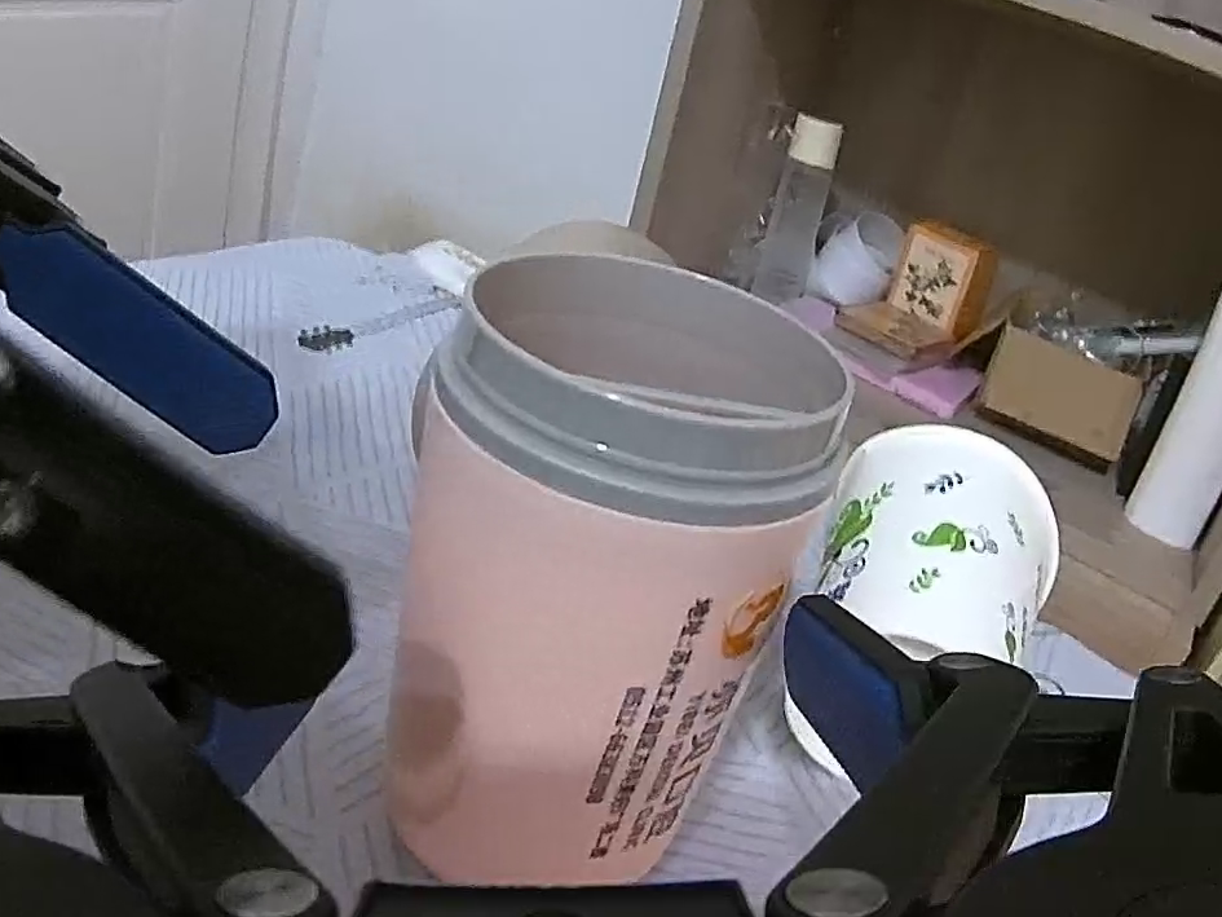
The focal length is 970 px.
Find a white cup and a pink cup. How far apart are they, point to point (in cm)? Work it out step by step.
White cup: at (944, 550), depth ≈ 21.2 cm
Pink cup: at (627, 427), depth ≈ 11.4 cm
Offset in the image plane ≈ 9.1 cm
Depth offset = 21.2 − 11.4 = 9.8 cm
Total distance = √(offset in the image plane² + depth offset²) = √(9.1² + 9.8²) = 13.4 cm
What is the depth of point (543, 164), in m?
1.200
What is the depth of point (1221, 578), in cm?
48.2
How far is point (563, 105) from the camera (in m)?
1.159
